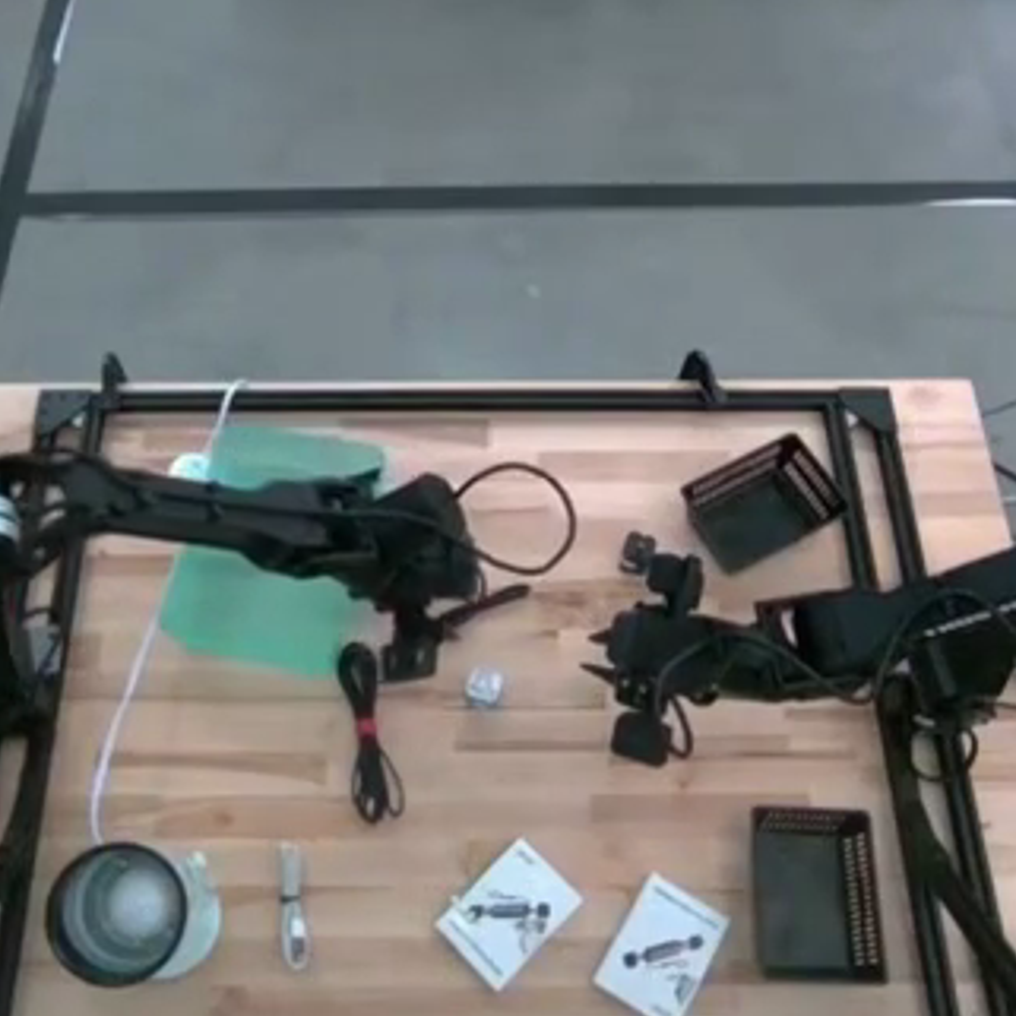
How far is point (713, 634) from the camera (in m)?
0.769
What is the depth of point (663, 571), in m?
0.912
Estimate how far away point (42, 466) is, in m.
0.721
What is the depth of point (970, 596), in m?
0.727
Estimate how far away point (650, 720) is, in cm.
88.1
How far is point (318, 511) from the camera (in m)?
0.833
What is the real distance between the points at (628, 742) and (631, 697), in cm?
4.7
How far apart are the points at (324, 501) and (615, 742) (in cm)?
32.7
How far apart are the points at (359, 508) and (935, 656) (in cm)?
53.0
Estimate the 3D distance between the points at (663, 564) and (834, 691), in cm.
19.6
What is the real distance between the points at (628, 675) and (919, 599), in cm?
23.1
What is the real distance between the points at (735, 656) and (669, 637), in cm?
5.4
